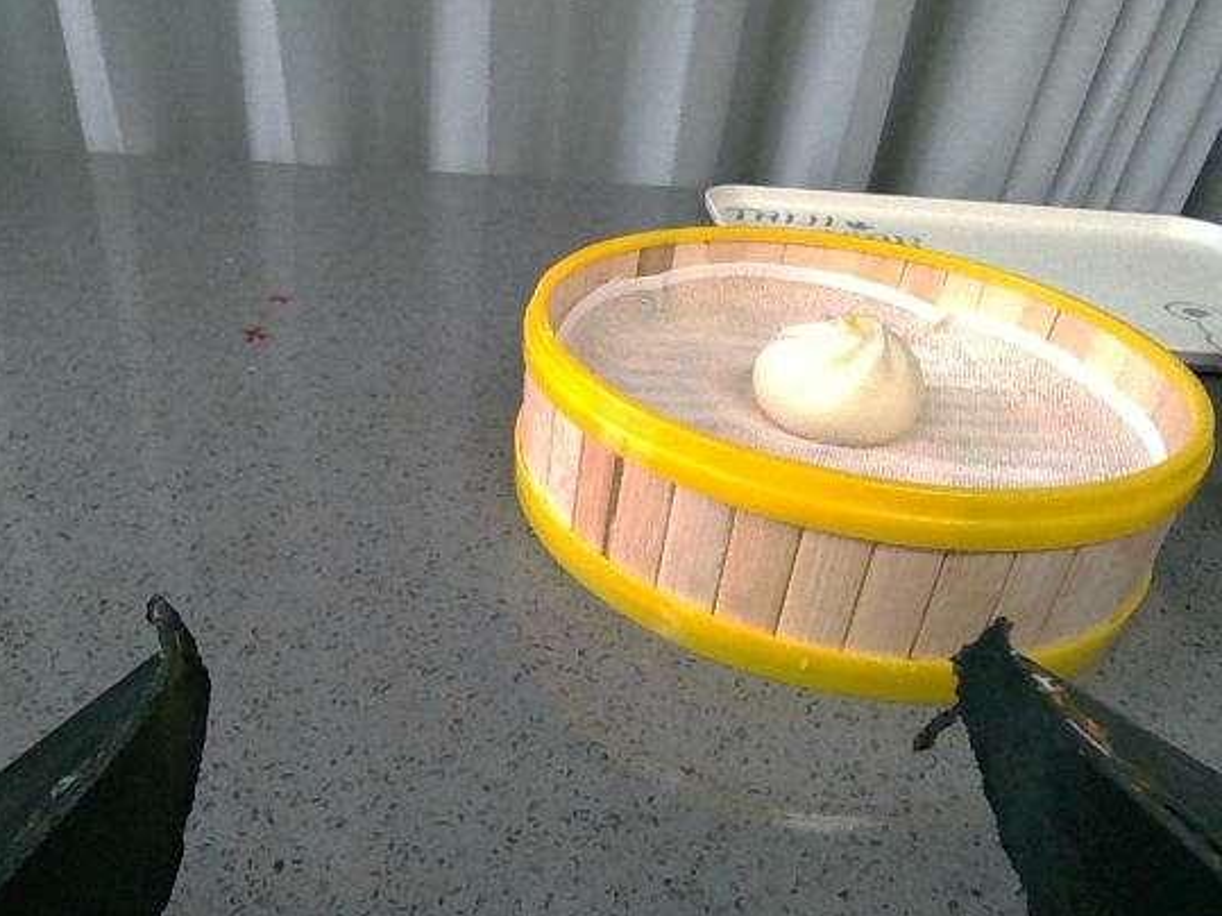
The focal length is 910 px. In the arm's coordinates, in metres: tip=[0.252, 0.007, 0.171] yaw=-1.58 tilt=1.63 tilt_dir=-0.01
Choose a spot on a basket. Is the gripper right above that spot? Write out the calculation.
Basket: at (862, 513)
Going straight down, the gripper lands: below the image
Gap right in the image ≈ 0.081 m
Gap up in the image ≈ 0.111 m
Image right, in the arm's axes = (cos(yaw), sin(yaw)) = (cos(-1.58), sin(-1.58)) = (-0.009, -1.000)
Image up, in the arm's axes = (-sin(yaw), cos(yaw)) = (1.000, -0.009)
Move = gap right · image right + gap up · image up = 0.081 · (-0.009, -1.000) + 0.111 · (1.000, -0.009) = (0.110, -0.082) m
Target = tip + move = (0.252, 0.007) + (0.110, -0.082) = (0.362, -0.075) m
Distance to move = √(0.110² + (-0.082)²) = 0.137 m
Lined up (within 0.02 m)? 0.137 ≥ 0.02, so no
